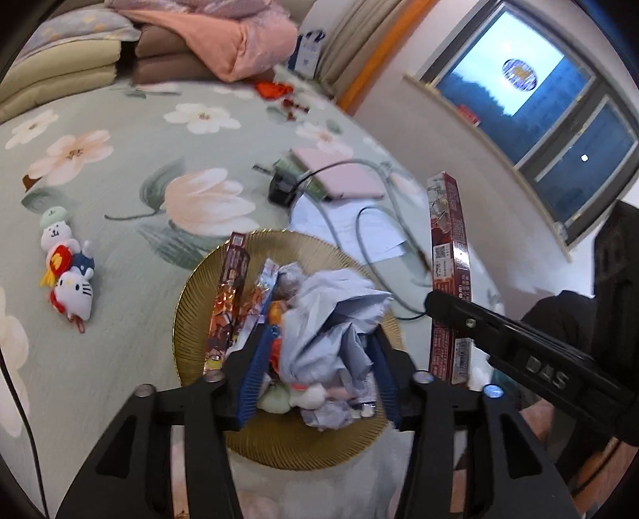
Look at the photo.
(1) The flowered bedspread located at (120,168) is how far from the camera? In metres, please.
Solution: It's roughly 0.294 m from the lens.
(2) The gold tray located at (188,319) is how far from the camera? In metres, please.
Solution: It's roughly 0.190 m from the lens.
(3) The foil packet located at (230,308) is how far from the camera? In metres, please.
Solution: It's roughly 0.210 m from the lens.
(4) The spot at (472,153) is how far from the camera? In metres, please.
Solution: It's roughly 1.180 m from the lens.
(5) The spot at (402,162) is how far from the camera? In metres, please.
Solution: It's roughly 1.509 m from the lens.
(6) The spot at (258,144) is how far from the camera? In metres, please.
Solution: It's roughly 0.509 m from the lens.
